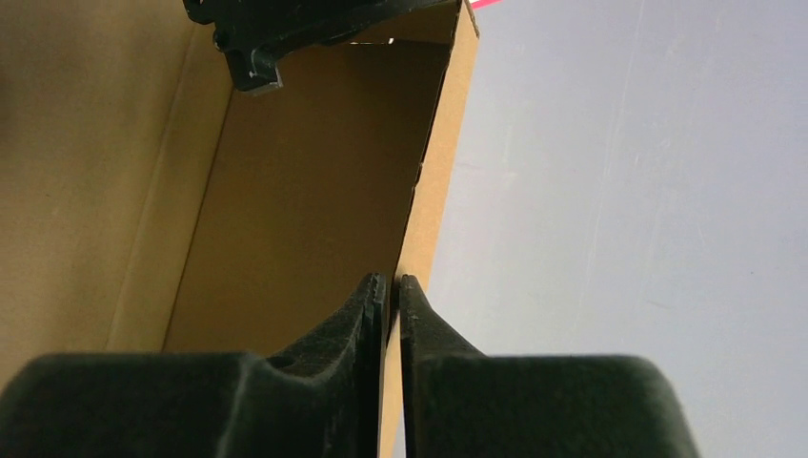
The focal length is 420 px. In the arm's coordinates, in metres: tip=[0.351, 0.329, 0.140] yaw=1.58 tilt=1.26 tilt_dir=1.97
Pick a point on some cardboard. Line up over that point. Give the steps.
Cardboard: pixel (209, 204)
Spot straight below the gripper: (172, 239)
Gap right in the image ≈ 0.019 m
Gap up in the image ≈ 0.009 m
Image right, in the arm's axes = (cos(yaw), sin(yaw)) = (cos(1.58), sin(1.58)) = (-0.009, 1.000)
Image up, in the arm's axes = (-sin(yaw), cos(yaw)) = (-1.000, -0.009)
Move = gap right · image right + gap up · image up = 0.019 · (-0.009, 1.000) + 0.009 · (-1.000, -0.009) = (-0.009, 0.019) m
New position = tip + move = (0.351, 0.329) + (-0.009, 0.019) = (0.342, 0.348) m
Length of the move = √((-0.009)² + 0.019²) = 0.021 m
Lined up before moving (within 0.02 m)? 0.021 ≥ 0.02, so no
